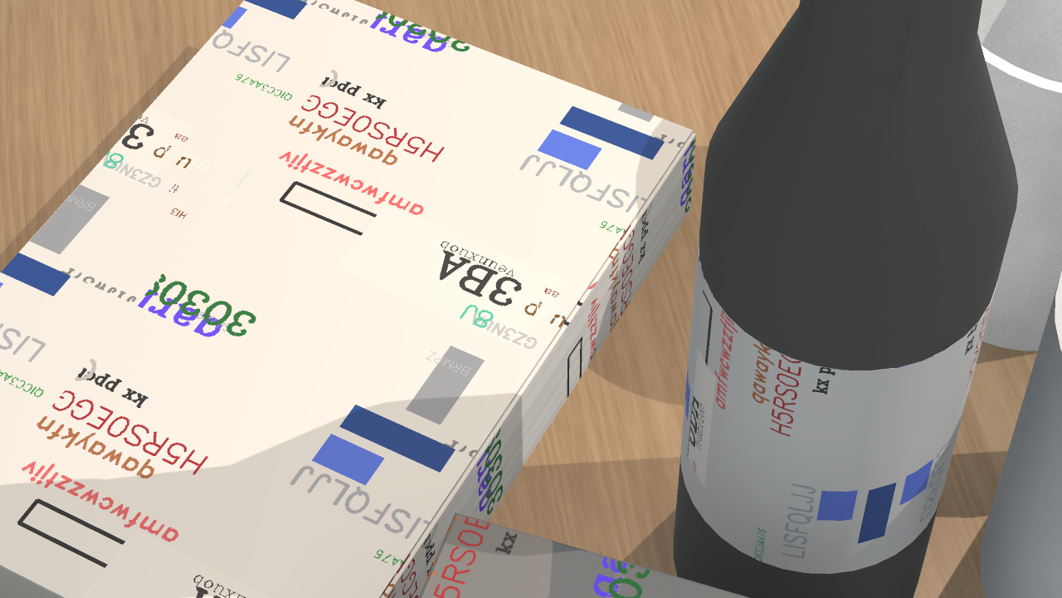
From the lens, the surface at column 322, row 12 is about 0.590 m away.
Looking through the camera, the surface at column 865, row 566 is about 0.468 m away.
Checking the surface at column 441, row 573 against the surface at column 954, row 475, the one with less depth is the surface at column 441, row 573.
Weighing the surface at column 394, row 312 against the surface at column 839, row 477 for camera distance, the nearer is the surface at column 839, row 477.
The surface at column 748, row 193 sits 0.393 m from the camera.
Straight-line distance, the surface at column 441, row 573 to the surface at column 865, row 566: 0.096 m.
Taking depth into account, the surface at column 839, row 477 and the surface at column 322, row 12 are 0.227 m apart.
